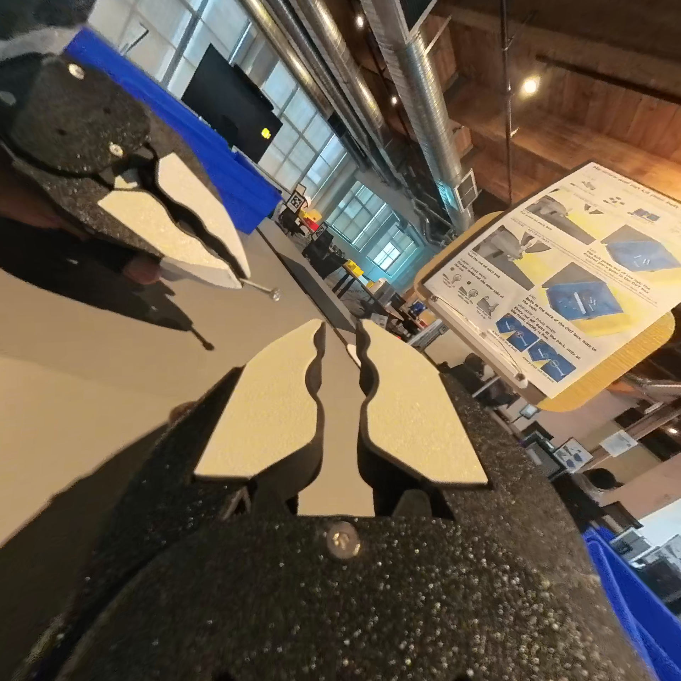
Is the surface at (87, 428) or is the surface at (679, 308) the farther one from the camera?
surface at (679, 308)
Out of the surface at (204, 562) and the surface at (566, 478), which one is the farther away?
surface at (566, 478)
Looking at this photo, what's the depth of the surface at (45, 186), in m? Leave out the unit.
0.15
